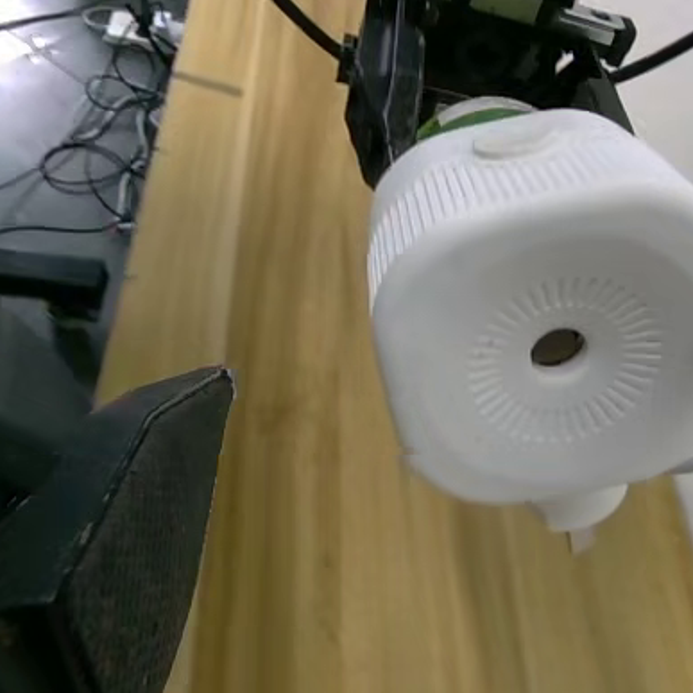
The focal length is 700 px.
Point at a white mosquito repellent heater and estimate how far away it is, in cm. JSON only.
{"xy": [557, 280], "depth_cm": 10.9}
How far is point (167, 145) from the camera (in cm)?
41.9
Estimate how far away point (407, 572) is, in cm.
30.7
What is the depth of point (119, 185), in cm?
129.6
